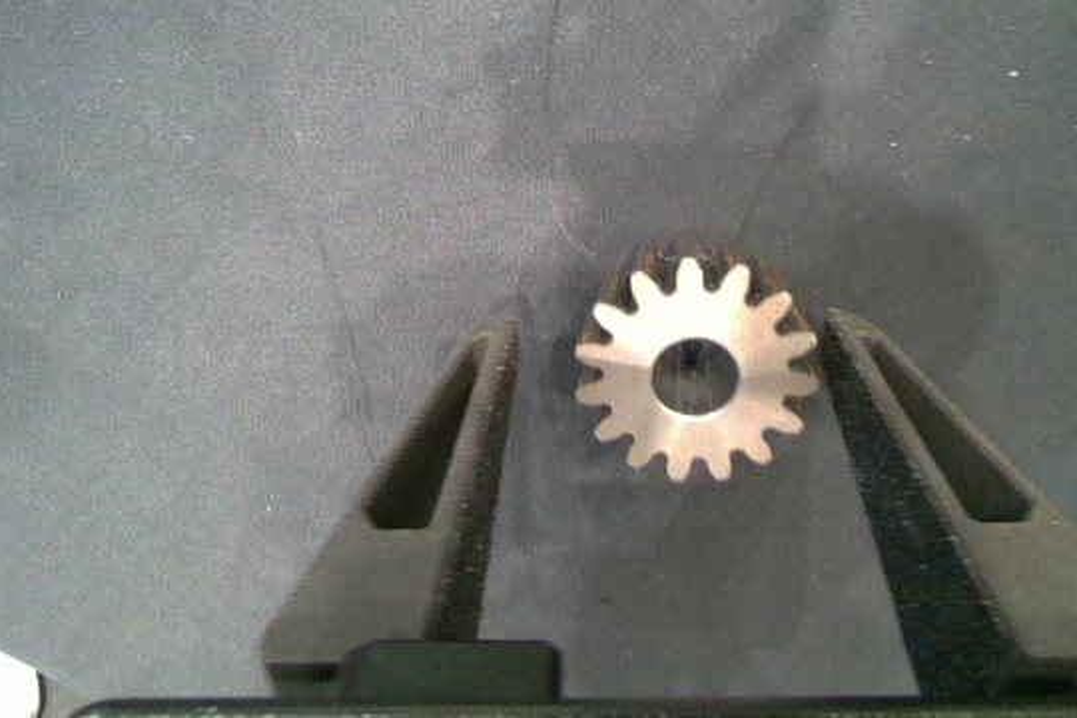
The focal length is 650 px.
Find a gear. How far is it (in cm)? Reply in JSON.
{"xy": [695, 385], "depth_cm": 12.4}
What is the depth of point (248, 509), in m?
0.16
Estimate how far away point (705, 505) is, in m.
0.15
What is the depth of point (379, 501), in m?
0.08
